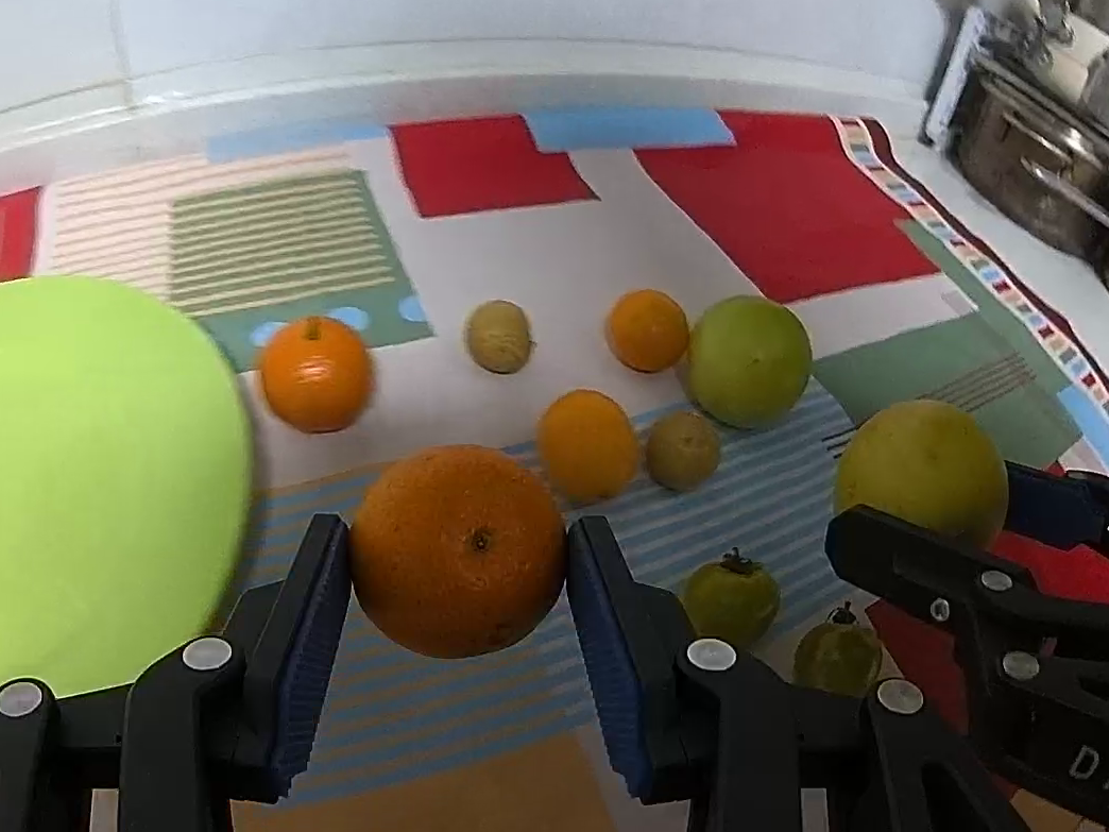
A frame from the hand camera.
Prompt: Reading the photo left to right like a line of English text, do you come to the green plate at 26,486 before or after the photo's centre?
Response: Before

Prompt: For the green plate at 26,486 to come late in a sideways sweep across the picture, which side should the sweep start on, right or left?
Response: Right

